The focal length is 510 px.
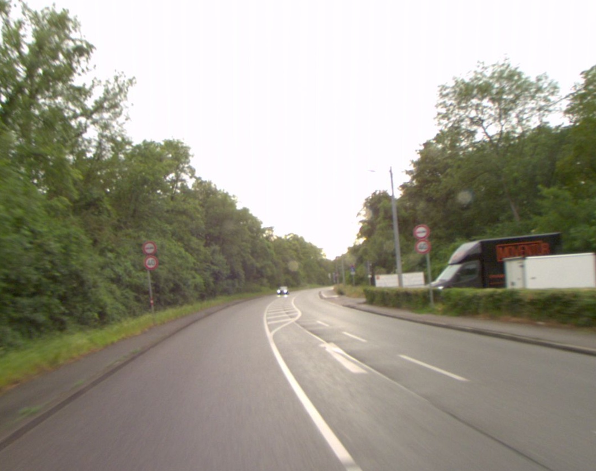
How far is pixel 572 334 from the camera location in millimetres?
13118

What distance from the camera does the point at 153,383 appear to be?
28.8ft

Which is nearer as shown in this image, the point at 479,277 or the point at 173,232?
the point at 479,277

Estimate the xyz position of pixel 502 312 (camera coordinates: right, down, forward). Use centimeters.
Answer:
(626, 253, 1716)

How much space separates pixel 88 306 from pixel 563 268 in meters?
17.4

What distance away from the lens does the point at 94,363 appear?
10.8m

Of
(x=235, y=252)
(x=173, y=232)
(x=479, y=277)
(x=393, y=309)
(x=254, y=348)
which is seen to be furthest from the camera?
(x=235, y=252)

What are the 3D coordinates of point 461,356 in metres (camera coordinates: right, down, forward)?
(3.39, 2.66, 11.40)

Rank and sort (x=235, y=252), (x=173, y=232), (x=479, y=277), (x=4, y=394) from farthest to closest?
(x=235, y=252)
(x=173, y=232)
(x=479, y=277)
(x=4, y=394)

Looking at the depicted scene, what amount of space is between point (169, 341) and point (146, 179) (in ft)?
63.3

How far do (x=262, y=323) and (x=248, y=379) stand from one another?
14.1 metres

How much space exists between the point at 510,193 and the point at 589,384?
37934mm

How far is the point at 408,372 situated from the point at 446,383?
101 centimetres

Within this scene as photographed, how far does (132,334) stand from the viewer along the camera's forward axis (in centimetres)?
1677

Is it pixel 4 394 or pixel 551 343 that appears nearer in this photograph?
pixel 4 394

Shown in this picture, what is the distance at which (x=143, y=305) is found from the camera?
83.3ft

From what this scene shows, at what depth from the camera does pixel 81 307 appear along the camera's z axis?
665 inches

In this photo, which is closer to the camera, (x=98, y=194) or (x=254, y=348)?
(x=254, y=348)

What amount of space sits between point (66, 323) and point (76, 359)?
5.56 m

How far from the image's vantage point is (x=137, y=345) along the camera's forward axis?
1443cm

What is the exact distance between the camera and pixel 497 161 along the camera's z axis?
146 feet

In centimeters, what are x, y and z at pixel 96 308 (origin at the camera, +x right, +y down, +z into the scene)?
(-785, 277, 1839)

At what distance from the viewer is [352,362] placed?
1105cm
